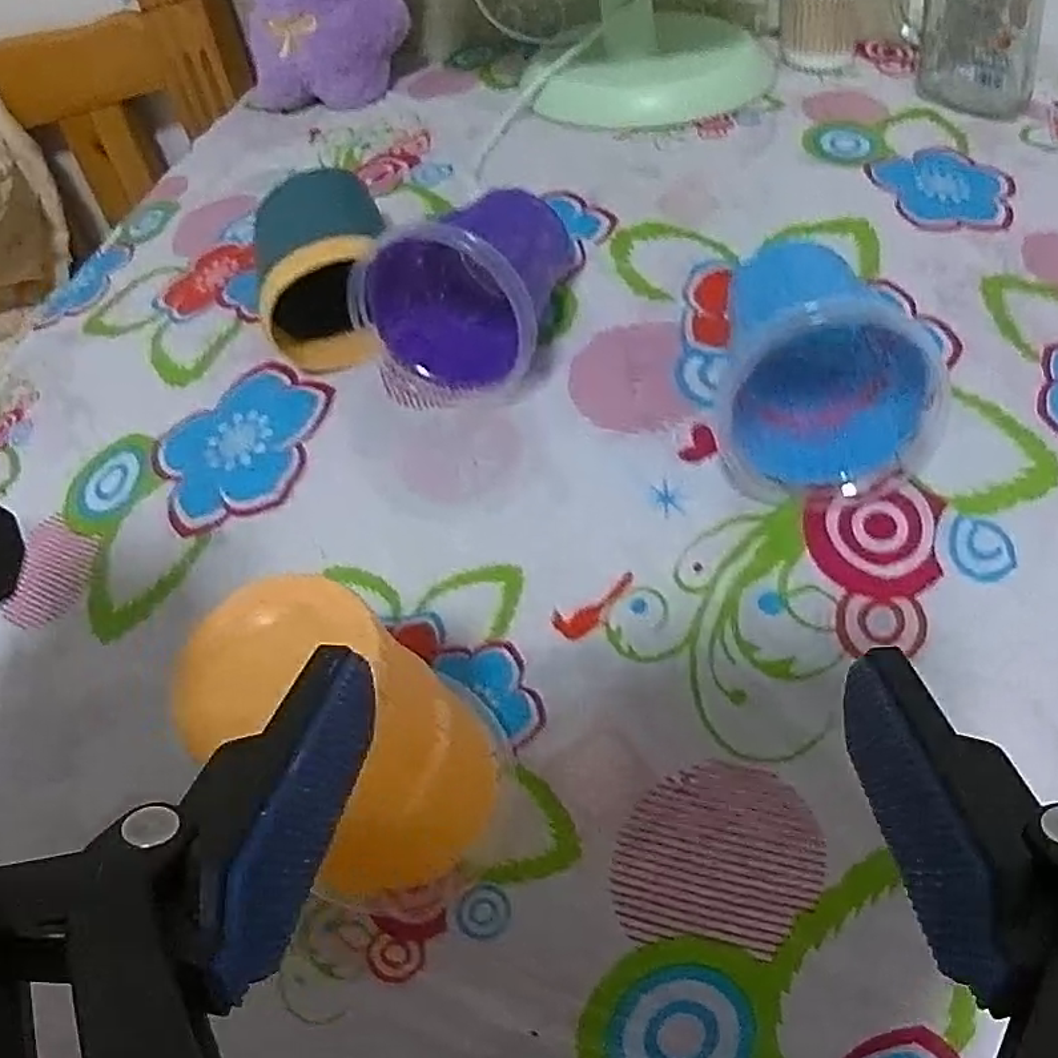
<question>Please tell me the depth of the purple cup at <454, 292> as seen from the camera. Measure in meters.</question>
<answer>Around 0.37 m.</answer>
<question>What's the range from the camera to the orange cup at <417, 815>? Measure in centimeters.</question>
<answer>18 cm or so.</answer>
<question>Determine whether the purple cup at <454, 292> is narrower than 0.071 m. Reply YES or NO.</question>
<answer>NO</answer>
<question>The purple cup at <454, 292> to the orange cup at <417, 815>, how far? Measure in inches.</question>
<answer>About 10 in, straight-line.</answer>
